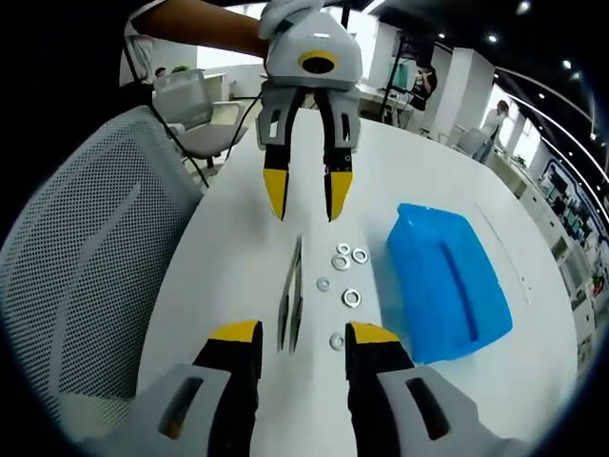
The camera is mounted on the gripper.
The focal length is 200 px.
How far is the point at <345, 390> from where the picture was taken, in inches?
approx. 4.8 in
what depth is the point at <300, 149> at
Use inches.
approx. 15.1 in
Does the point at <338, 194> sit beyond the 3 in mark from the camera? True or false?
true
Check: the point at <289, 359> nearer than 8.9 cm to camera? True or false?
false
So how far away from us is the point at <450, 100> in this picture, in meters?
approx. 2.578 m
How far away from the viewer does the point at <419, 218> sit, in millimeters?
approx. 214 mm
